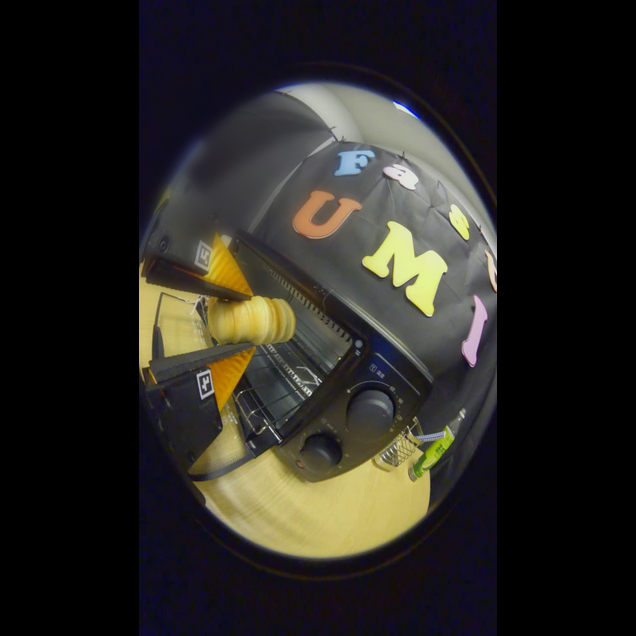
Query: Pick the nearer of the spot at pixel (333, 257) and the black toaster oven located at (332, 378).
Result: The black toaster oven located at (332, 378).
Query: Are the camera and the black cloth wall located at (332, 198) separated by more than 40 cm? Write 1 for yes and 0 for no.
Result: 1
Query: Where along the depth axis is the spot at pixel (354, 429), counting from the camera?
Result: 8 cm.
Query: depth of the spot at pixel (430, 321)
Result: 40 cm.
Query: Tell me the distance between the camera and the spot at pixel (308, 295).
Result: 12 cm.
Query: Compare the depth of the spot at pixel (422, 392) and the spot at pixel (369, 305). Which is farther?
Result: The spot at pixel (369, 305).
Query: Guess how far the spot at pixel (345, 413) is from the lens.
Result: 9 cm.
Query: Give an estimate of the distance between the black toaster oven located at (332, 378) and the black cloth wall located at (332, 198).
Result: 84 cm.
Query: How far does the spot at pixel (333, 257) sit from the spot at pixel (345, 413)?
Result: 58 cm.
